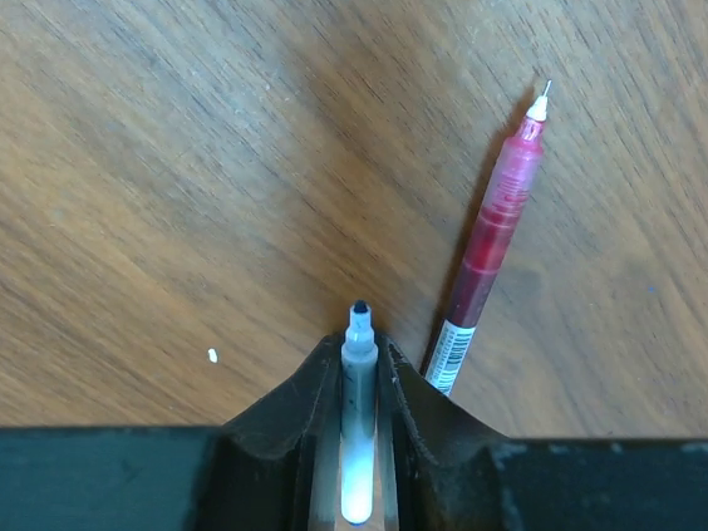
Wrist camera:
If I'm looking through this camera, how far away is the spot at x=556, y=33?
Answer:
~4.1 in.
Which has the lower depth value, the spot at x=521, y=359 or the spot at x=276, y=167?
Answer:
The spot at x=276, y=167.
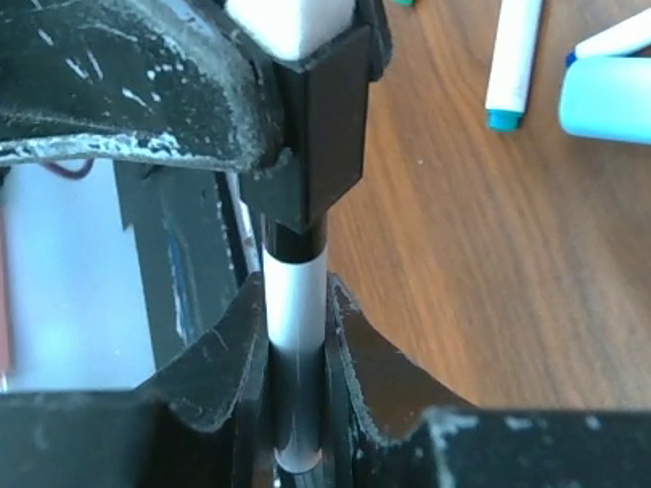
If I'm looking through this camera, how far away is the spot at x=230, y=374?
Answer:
~3.4 in.
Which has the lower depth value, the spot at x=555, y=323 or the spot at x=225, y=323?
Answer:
The spot at x=225, y=323.
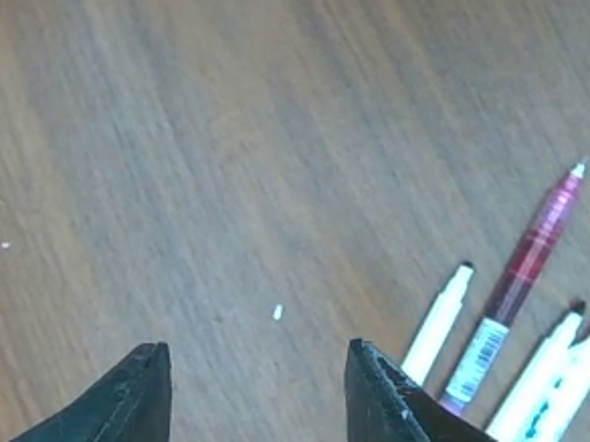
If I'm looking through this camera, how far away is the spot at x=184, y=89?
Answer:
~11.9 in.
